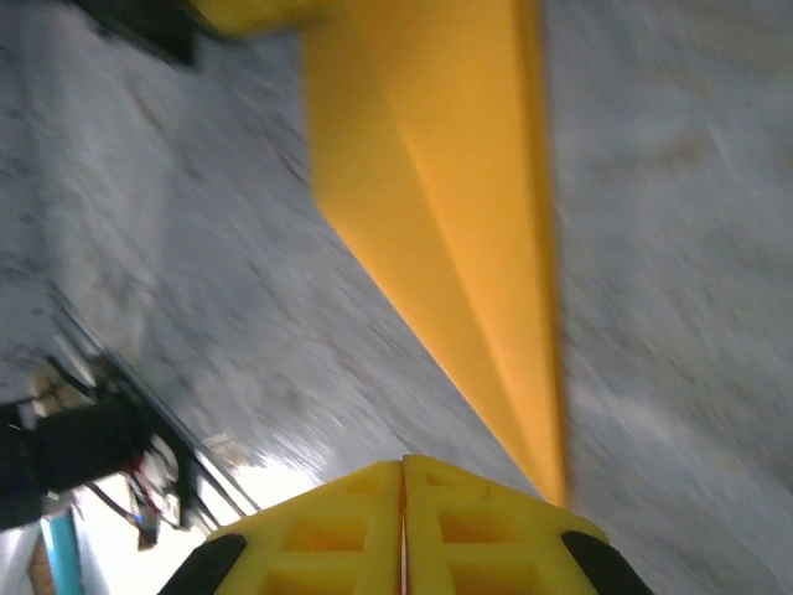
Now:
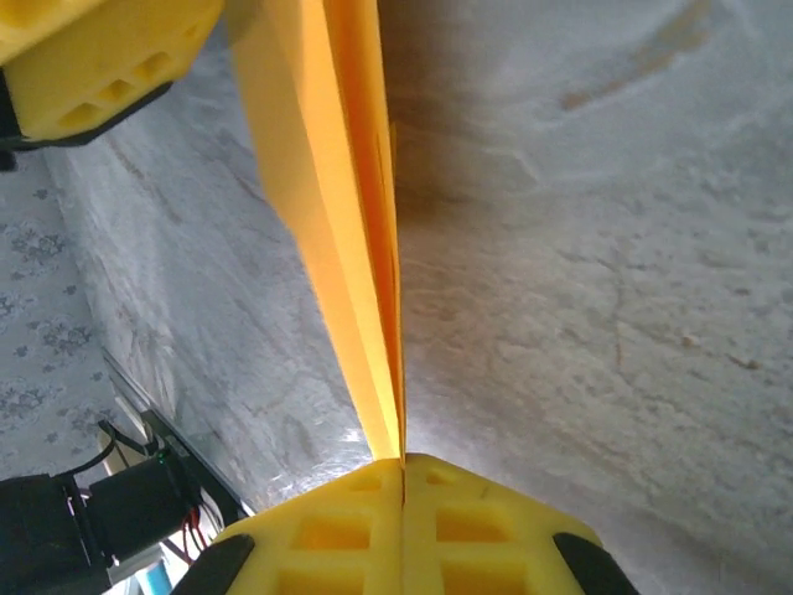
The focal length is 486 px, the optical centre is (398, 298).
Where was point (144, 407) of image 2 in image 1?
[93, 349]
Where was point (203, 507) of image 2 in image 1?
[151, 452]
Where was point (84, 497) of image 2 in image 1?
[28, 430]
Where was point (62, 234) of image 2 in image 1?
[29, 160]
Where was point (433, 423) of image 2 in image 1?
[430, 392]
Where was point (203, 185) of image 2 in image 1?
[239, 154]
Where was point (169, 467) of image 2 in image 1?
[120, 412]
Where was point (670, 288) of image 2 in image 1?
[642, 314]
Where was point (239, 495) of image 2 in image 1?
[195, 443]
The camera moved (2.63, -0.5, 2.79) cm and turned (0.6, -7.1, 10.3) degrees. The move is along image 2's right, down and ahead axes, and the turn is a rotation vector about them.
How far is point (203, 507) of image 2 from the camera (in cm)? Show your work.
Match in image 1: (151, 452)
Lens distortion: small
Corrected for the turn = (151, 452) rotated by (-0.6, 7.1, -10.3) degrees = (251, 485)
Shift in x = 251 - 203 = 48 px
Pixels from centre = 251 - 398 = -147 px
Depth = (focal length * move right - pixels from centre * move ahead) / shift = (486 * 2.63 - (-147) * 2.79) / 48 = (1278.18 - (-410.13)) / 48 = 1688.31 / 48 = 35.2 cm
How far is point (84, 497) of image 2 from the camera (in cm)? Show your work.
Match in image 1: (28, 430)
Lens distortion: small
Corrected for the turn = (28, 430) rotated by (-0.6, 7.1, -10.3) degrees = (141, 479)
Shift in x = 141 - 84 = 57 px
Pixels from centre = 141 - 398 = -257 px
Depth = (focal length * move right - pixels from centre * move ahead) / shift = (486 * 2.63 - (-257) * 2.79) / 57 = (1278.18 - (-717.03)) / 57 = 1995.21 / 57 = 35.0 cm
